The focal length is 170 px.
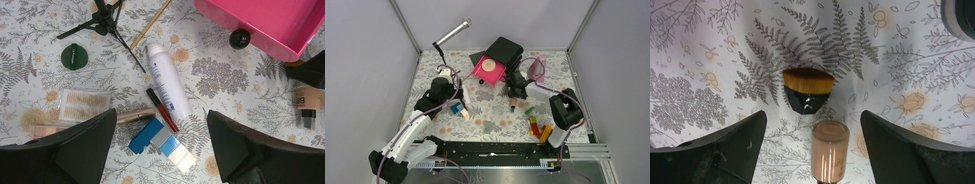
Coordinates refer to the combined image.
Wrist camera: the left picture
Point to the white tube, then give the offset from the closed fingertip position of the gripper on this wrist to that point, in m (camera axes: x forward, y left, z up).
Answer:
(168, 90), offset (0.153, -0.012, 0.025)

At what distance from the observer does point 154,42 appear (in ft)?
1.162

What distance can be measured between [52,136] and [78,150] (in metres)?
0.016

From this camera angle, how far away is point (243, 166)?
0.084 metres

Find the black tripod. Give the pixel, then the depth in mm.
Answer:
[103,23], 281 mm

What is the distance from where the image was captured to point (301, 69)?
30.8cm

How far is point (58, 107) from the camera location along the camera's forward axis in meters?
0.318

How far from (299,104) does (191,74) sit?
245 millimetres

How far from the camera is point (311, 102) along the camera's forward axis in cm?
33.5

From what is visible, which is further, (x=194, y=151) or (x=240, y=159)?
(x=194, y=151)

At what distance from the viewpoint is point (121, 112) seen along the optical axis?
12.90 inches

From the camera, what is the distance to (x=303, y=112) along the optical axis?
348 millimetres

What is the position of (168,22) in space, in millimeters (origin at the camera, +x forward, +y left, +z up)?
(363, -11, 159)

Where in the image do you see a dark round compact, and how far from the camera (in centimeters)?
[73,56], 32.1 centimeters

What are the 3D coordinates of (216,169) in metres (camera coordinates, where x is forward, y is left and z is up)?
(0.332, -0.108, -0.154)

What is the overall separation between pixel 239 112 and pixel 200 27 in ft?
0.672

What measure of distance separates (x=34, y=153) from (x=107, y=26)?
27.1 centimetres

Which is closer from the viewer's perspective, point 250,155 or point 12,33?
point 250,155

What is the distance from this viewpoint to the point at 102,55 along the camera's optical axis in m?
0.339

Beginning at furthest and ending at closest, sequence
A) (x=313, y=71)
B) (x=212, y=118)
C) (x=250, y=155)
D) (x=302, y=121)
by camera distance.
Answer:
(x=302, y=121) → (x=313, y=71) → (x=212, y=118) → (x=250, y=155)
